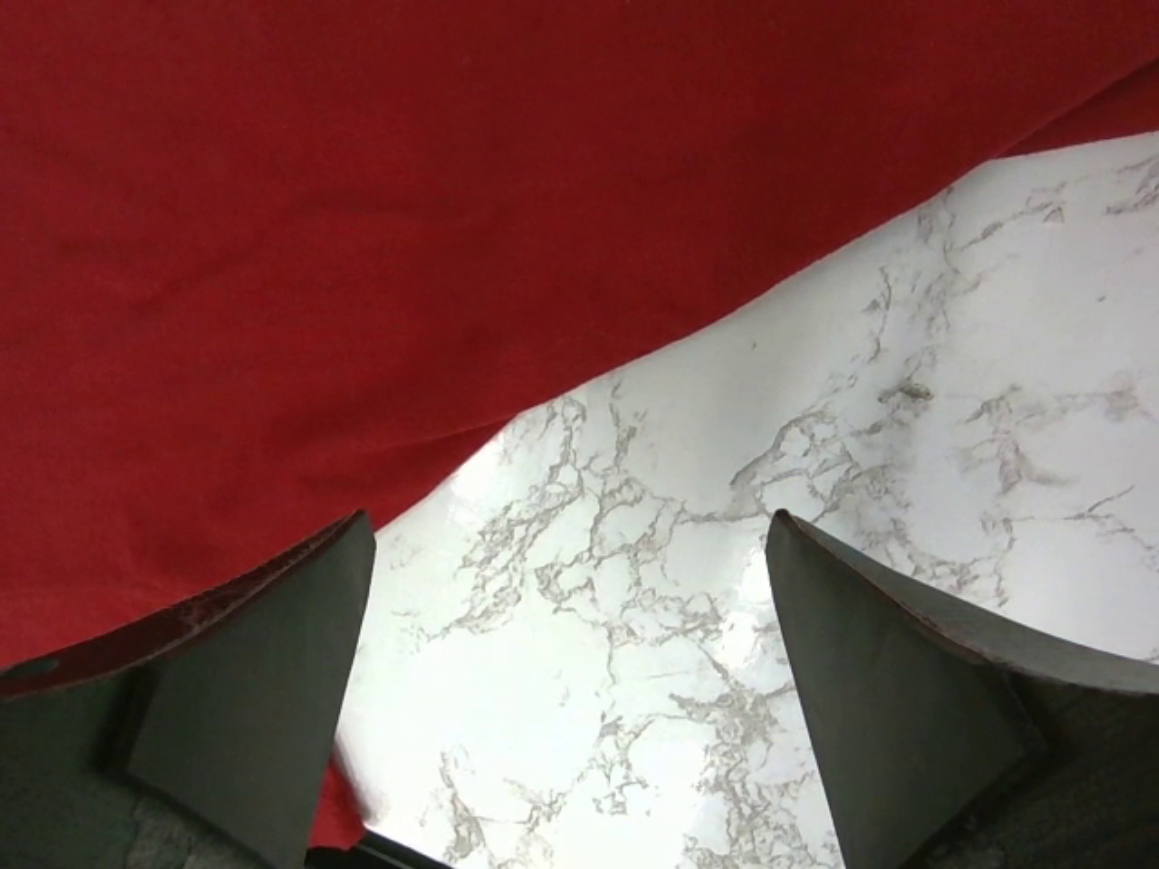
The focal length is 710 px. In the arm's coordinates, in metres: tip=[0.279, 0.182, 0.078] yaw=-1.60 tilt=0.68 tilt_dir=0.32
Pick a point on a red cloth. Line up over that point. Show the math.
Red cloth: at (316, 236)
Spot straight below the gripper: (629, 454)
Offset right in the picture ≈ -0.096 m
Offset up in the picture ≈ 0.065 m
Picture right, in the arm's axes = (cos(yaw), sin(yaw)) = (cos(-1.60), sin(-1.60)) = (-0.029, -1.000)
Picture up, in the arm's axes = (-sin(yaw), cos(yaw)) = (1.000, -0.029)
Move = offset right * picture right + offset up * picture up = -0.096 * (-0.029, -1.000) + 0.065 * (1.000, -0.029) = (0.068, 0.094) m
Target = tip + move = (0.279, 0.182) + (0.068, 0.094) = (0.347, 0.276) m
Distance to move = sqrt(0.068^2 + 0.094^2) = 0.116 m
Lined up before moving (within 0.02 m)? 0.116 >= 0.02, so no
